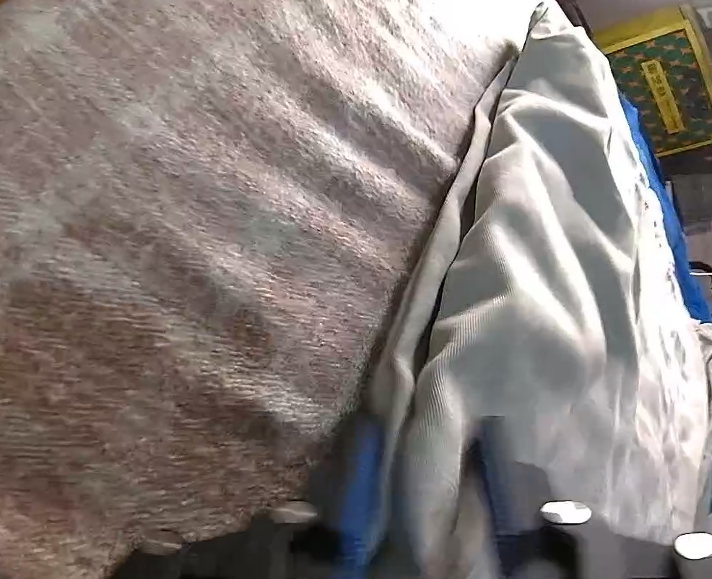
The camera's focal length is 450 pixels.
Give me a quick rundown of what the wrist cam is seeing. A fuzzy brownish-grey surface fills the left side, with a heap of wrinkled fabric along the right. The gripper's blurry blue-edged fingers are at the bottom, around a fold of cloth. Some blue material and a patterned yellow-edged item show up in the background.
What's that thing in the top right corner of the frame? It's a box-like item with a yellow border, a dark green and orange pattern, and a yellow label with characters on it.
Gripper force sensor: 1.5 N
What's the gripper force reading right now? The gripper force sensor reads 1.5 N.
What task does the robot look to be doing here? Handling cloth, maybe picking up or folding it
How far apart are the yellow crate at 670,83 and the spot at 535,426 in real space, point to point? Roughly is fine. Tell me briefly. approx 111 centimetres
